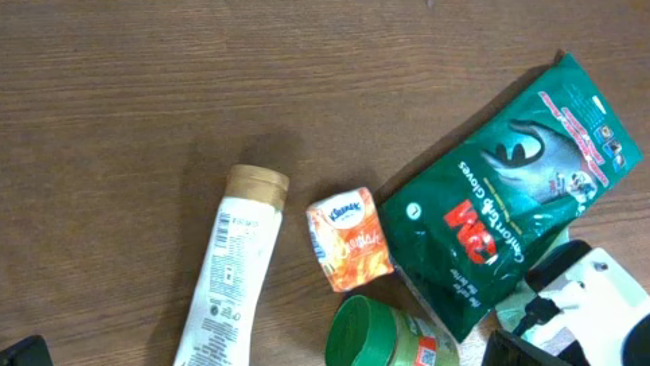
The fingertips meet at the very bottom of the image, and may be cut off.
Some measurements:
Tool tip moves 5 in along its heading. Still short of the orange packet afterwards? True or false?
true

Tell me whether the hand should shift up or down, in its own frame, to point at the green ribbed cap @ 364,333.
The gripper should go down.

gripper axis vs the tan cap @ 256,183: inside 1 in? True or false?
false

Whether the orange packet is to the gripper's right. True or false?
true

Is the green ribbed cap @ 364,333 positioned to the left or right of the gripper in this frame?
Hmm, right.

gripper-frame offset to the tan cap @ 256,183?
It's 0.4 in left, 2.2 in down and 8.9 in forward.

